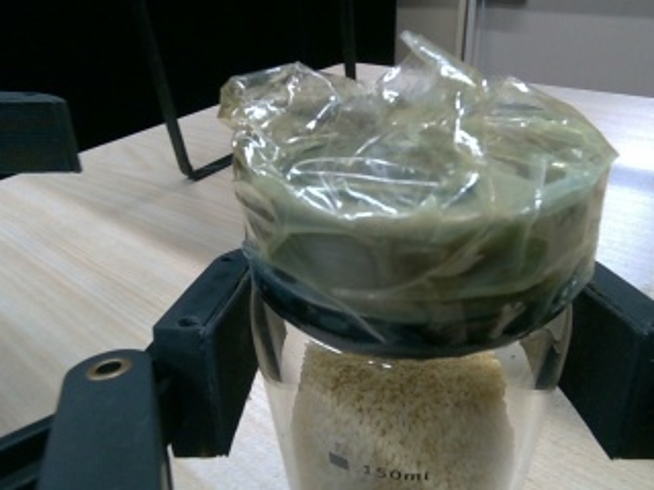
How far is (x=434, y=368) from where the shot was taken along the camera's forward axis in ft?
0.194

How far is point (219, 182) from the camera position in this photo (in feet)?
1.024

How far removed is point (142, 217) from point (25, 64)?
0.961m

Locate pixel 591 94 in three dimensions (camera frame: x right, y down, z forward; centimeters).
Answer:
(26.4, -15.0, 42.3)

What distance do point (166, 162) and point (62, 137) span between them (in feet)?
0.684

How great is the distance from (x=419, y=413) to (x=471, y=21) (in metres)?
1.732

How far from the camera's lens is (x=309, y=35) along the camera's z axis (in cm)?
142.1

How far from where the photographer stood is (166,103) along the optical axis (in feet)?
0.952

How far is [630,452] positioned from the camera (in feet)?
0.228

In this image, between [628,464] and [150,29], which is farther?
[150,29]

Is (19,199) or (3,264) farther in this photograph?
(19,199)

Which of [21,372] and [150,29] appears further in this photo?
[150,29]

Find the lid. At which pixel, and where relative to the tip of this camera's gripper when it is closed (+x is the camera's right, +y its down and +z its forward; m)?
(419, 205), offset (-0.007, -0.011, -0.061)

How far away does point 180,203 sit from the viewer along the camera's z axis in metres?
0.291

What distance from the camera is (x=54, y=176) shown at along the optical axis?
340 millimetres

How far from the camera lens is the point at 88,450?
1.93 inches

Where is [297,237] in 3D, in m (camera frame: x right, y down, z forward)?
(-0.004, -0.001, 0.055)

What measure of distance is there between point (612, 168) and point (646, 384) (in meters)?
0.275
